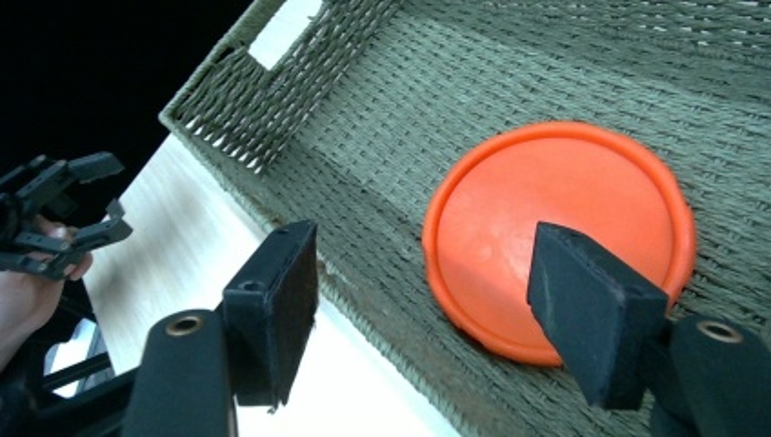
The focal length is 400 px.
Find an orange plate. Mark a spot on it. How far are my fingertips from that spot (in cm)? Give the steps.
Where the fingertips would meet: at (416, 241), depth ~ 11.2 cm
Orange plate: at (566, 173), depth ~ 24.4 cm
Forward = object depth - fingertip depth = 24.4 - 11.2 = 13.2 cm
Right of the fingertips ~ 10.3 cm
Down from the fingertips ~ -3.4 cm
Total distance = sqrt(forward**2 + right**2 + down**2) = sqrt(13.2**2 + 10.3**2 + (-3.4)**2) = 17.1 cm
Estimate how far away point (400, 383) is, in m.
0.266
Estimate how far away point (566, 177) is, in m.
0.243
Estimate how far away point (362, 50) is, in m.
0.404
